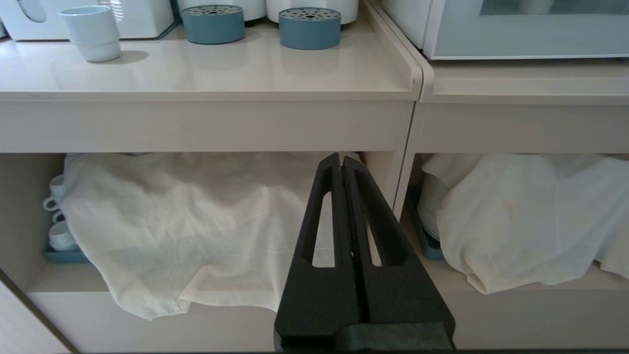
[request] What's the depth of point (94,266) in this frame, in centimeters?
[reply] 82.6 centimeters
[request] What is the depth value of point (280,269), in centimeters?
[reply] 75.6 centimeters
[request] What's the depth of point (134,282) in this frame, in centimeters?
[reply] 76.9 centimeters
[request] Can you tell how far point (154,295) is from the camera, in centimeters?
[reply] 76.5 centimeters
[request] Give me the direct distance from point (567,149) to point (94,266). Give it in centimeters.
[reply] 105.2 centimeters
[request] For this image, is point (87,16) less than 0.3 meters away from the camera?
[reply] no
